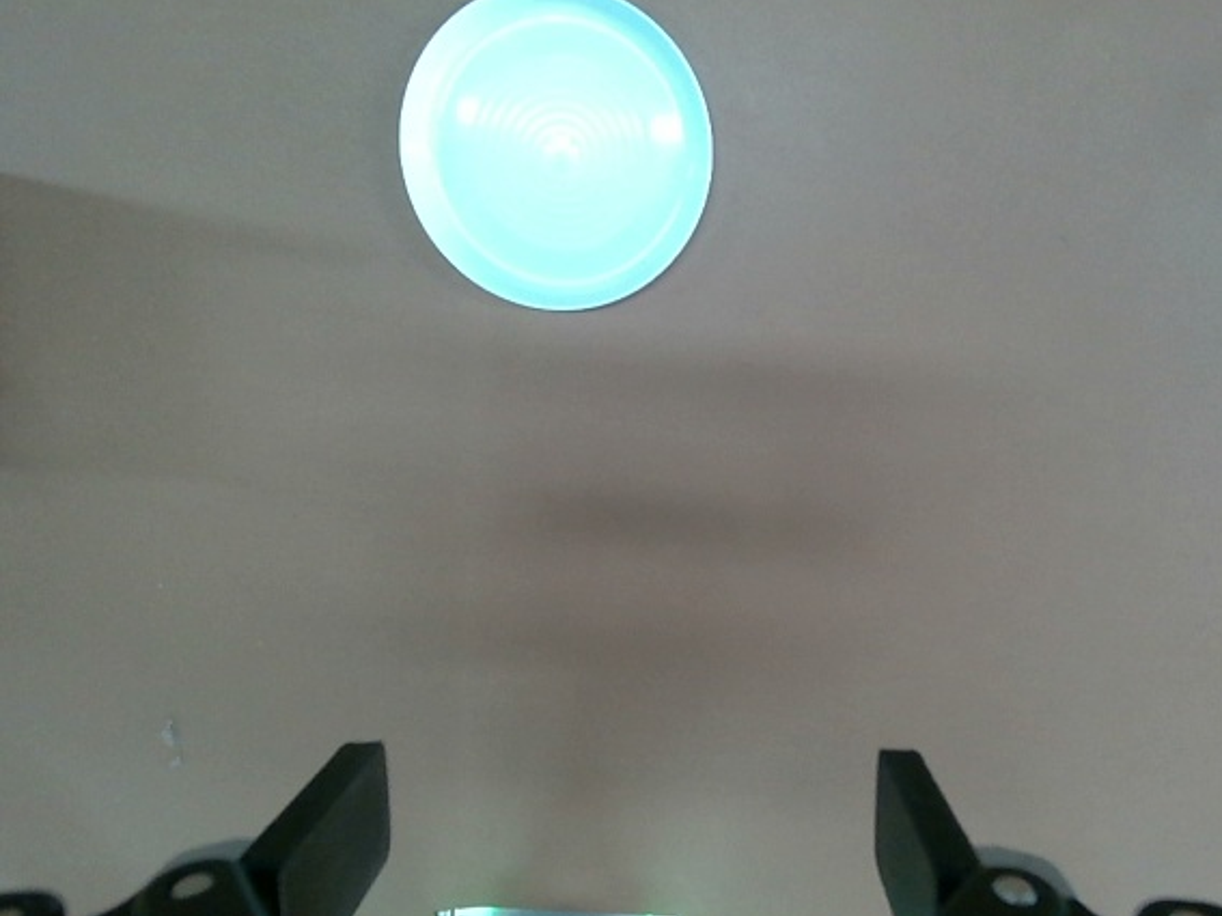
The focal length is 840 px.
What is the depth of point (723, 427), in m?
0.568
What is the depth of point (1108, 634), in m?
0.626
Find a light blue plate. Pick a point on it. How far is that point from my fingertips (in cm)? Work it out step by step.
Where the fingertips would meet: at (640, 770), depth ≈ 16.4 cm
Light blue plate: at (552, 139), depth ≈ 51.0 cm
Forward = object depth − fingertip depth = 51.0 − 16.4 = 34.6 cm
Right of the fingertips ≈ -7.6 cm
Down from the fingertips ≈ -26.1 cm
Straight-line distance = √(forward² + right² + down²) = √(34.6² + (-7.6)² + (-26.1)²) = 44.0 cm
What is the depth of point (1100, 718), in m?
0.647
